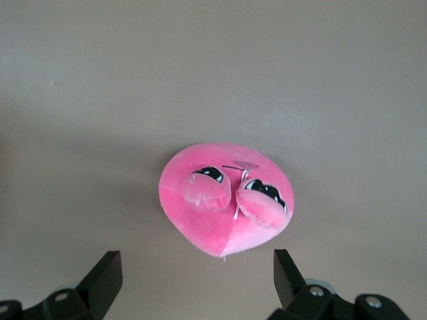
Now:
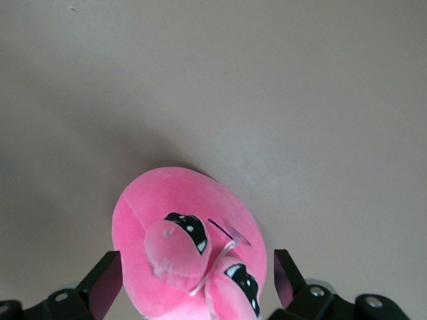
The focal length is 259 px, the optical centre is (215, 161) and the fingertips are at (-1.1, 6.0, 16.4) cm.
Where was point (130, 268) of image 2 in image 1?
[189, 226]
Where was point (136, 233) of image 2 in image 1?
[180, 202]
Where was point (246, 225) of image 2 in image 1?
[254, 158]
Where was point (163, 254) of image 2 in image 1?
[195, 192]
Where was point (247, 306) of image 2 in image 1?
[268, 199]
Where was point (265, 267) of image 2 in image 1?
[286, 182]
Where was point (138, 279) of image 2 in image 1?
[198, 229]
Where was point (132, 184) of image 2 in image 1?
[162, 175]
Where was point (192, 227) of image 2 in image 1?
[208, 171]
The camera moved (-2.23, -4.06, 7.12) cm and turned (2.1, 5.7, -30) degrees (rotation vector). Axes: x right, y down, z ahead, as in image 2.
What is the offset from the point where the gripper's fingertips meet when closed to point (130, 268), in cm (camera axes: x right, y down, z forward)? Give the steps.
In image 1: (189, 226)
Lens distortion: small
With the camera's turn undone = (189, 226) rotated by (-2.1, -5.7, 30) degrees = (131, 208)
Parallax in y = 208 - 268 = -60 px
Pixels from centre = 208 - 161 = 47 px
Depth = (focal length * move down - pixels from centre * move ahead) / parallax = (259 * (-4.06) - 47 * 7.12) / (-60) = (-1051.54 - 334.64) / (-60) = -1386.18 / (-60) = 23.1 cm
Right of the camera = (x - centre x) * depth / focal length = (130 - 215) * 23.1 / 259 = -7.6 cm
Down from the camera = (y - centre y) * depth / focal length = (268 - 161) * 23.1 / 259 = 9.5 cm
Offset = (right, down, depth) - fingertips = (-7.6, 9.5, 23.1) - (-1.1, 6.0, 16.4) = (-6.5, 3.5, 6.7) cm
Between the fingers? no
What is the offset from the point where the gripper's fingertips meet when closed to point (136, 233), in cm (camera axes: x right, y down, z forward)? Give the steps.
In image 1: (180, 202)
Lens distortion: small
With the camera's turn undone = (180, 202) rotated by (-2.1, -5.7, 30) degrees = (135, 182)
Parallax in y = 182 - 233 = -51 px
Pixels from centre = 182 - 161 = 21 px
Depth = (focal length * move down - pixels from centre * move ahead) / parallax = (259 * (-4.06) - 21 * 7.12) / (-51) = (-1051.54 - 149.52) / (-51) = -1201.06 / (-51) = 23.6 cm
Right of the camera = (x - centre x) * depth / focal length = (136 - 215) * 23.6 / 259 = -7.2 cm
Down from the camera = (y - centre y) * depth / focal length = (233 - 161) * 23.6 / 259 = 6.6 cm
Offset = (right, down, depth) - fingertips = (-7.2, 6.6, 23.6) - (-1.1, 6.0, 16.4) = (-6.1, 0.6, 7.2) cm
Between the fingers? no
